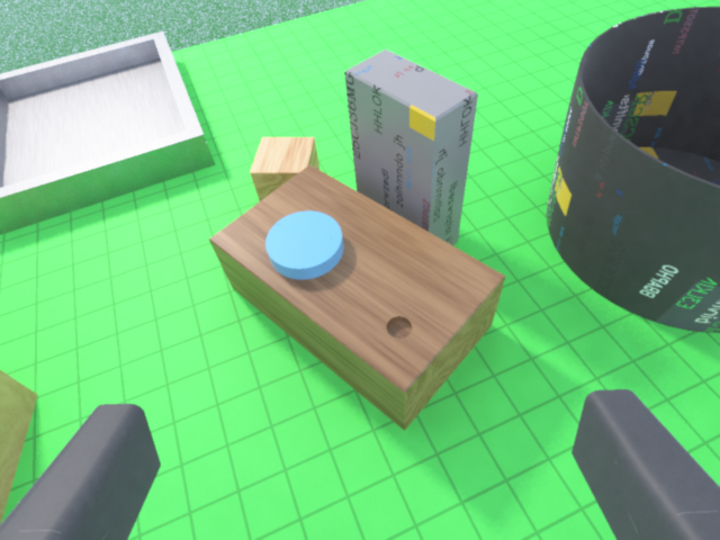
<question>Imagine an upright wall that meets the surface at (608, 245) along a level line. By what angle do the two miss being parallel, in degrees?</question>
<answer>5°</answer>
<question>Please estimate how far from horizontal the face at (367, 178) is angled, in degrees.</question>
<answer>90°</answer>
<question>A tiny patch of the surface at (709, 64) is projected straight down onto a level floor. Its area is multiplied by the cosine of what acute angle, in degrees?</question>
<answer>86°</answer>
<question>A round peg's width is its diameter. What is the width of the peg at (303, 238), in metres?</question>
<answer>0.03 meters</answer>
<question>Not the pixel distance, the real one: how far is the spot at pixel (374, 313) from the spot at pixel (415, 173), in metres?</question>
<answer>0.06 meters</answer>
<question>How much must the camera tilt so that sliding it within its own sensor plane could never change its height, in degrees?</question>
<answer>38°</answer>
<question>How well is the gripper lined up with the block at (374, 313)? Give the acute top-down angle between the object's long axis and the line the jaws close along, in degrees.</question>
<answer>43°</answer>
